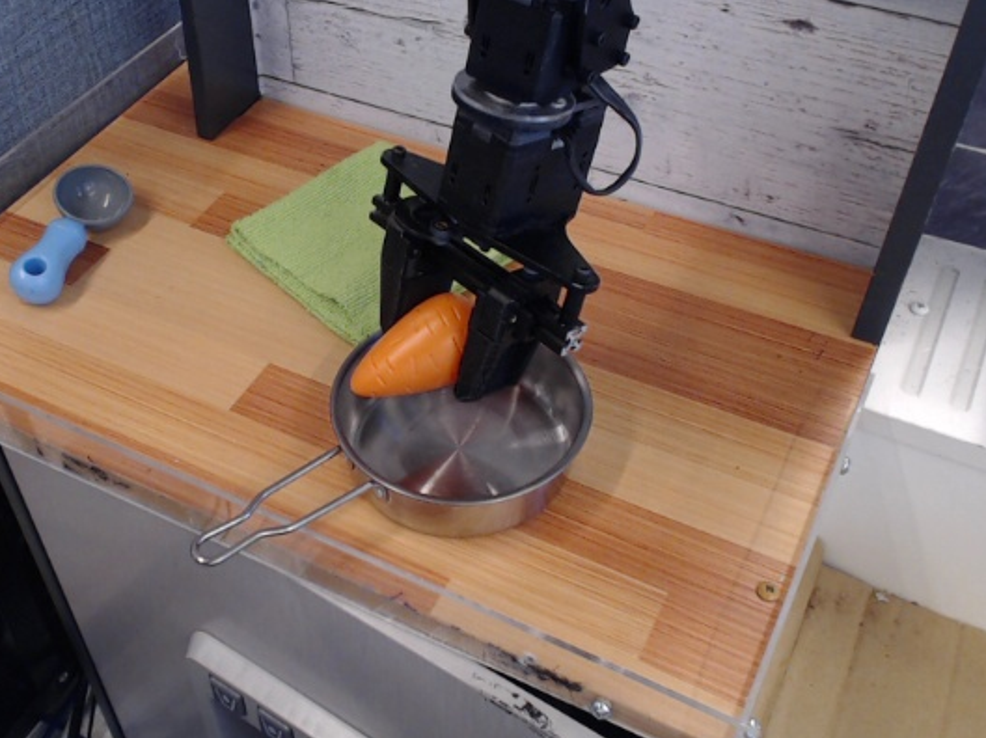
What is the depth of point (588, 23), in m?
0.338
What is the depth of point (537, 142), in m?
0.368
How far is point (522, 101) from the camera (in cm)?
35.5
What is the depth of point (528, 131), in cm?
36.2
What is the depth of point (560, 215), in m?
0.400
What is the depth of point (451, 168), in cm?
38.3
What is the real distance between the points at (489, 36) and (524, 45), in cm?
1.3
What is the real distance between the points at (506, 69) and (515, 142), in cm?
2.3
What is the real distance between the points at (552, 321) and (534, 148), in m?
0.057
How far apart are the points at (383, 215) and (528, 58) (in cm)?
10.0
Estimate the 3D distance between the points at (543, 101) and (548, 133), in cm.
1.5
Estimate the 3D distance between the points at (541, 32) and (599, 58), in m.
0.026
